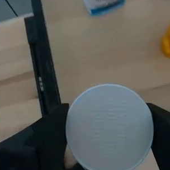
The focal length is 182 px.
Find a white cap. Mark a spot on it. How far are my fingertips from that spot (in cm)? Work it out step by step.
Where the fingertips would meet: at (108, 113), depth: about 11.0 cm
White cap: at (108, 129), depth: about 9.2 cm
Forward = object depth - fingertip depth = 9.2 - 11.0 = -1.8 cm
Right of the fingertips: about -0.2 cm
Down from the fingertips: about 0.5 cm
Distance = sqrt(forward^2 + right^2 + down^2) = sqrt((-1.8)^2 + (-0.2)^2 + 0.5^2) = 1.9 cm
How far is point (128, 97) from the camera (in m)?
0.093
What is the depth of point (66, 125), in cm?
9.4
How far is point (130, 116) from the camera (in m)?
0.092
